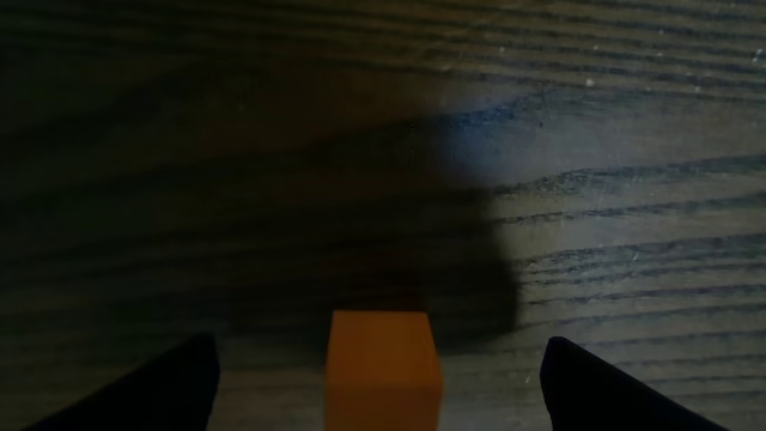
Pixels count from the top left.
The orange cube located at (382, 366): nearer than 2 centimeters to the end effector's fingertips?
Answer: yep
